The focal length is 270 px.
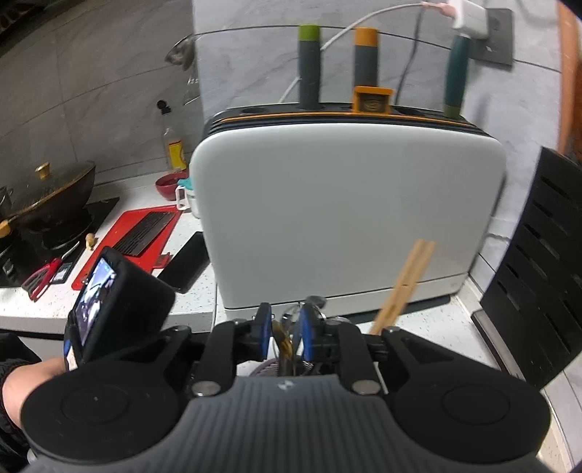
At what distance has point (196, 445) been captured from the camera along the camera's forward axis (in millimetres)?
37

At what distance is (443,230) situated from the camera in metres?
0.30

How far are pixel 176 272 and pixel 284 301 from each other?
0.814ft

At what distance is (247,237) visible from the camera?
272mm

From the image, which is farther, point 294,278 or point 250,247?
point 294,278

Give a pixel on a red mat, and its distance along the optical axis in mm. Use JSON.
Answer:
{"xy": [123, 228], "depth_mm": 628}

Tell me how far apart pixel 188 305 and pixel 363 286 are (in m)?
0.28

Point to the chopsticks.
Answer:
[404, 287]

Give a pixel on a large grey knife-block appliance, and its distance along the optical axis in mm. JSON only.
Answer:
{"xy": [346, 218], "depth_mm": 274}

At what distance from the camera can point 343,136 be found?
0.723ft

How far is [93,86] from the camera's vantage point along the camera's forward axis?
620mm

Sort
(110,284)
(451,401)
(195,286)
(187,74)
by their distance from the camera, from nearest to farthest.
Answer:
(451,401)
(110,284)
(195,286)
(187,74)

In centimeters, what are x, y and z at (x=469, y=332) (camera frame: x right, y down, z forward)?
(28.8, 13.6, 34.0)

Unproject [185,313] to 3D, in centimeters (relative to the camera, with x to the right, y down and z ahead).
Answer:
(-16.4, 11.0, 41.2)

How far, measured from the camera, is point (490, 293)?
27.6 centimetres

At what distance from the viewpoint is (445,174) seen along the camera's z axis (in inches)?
9.93

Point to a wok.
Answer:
[47,197]

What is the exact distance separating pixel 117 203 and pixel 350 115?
0.81 m

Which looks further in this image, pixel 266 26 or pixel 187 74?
pixel 187 74

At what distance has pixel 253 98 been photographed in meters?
0.32

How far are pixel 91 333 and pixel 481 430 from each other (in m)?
0.15
